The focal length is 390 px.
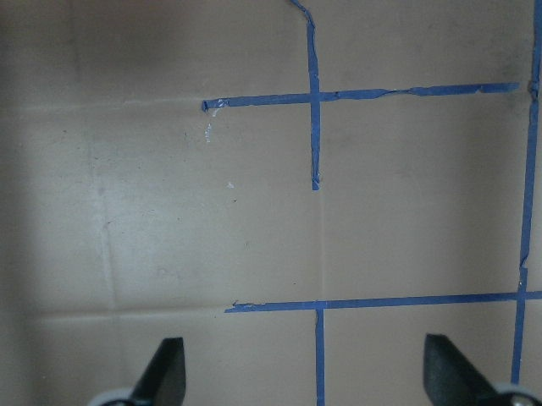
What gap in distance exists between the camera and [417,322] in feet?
1.554

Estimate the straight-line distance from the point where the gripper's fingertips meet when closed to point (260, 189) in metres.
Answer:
0.295

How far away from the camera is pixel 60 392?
0.492 metres

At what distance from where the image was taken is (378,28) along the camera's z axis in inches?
16.22

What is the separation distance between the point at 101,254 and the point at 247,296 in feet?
0.586

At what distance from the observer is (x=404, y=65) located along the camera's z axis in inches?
16.49

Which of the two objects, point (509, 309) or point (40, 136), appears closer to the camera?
point (40, 136)

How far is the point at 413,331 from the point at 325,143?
0.253 m

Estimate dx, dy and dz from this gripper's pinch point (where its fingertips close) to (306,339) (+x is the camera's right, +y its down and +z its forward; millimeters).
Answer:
(29, 107, 318)

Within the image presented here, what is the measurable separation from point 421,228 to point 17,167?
0.464m

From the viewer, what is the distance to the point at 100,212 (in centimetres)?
45.0

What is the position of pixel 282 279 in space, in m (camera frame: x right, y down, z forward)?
(0.012, 0.089, 0.464)

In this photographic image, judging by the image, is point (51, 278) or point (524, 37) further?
point (51, 278)

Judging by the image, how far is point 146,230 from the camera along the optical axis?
45.4 cm

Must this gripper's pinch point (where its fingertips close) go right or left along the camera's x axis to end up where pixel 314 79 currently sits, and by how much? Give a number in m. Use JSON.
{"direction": "right", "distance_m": 0.033}

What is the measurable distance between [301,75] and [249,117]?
0.071 metres

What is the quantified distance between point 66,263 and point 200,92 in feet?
0.834

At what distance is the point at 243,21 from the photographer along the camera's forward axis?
412 millimetres

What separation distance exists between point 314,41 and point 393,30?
0.273ft

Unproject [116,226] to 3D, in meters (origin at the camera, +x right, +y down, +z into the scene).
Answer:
(-0.179, 0.025, 0.453)

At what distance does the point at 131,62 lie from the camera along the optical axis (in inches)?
16.53

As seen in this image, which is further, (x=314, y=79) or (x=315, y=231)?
(x=315, y=231)

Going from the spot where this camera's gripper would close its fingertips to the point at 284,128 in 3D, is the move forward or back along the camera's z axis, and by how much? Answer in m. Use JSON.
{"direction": "forward", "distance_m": 0.272}

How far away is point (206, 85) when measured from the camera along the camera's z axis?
42.4 centimetres

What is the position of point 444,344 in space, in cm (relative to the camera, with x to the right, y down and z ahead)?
(5.9, 4.8, 13.4)
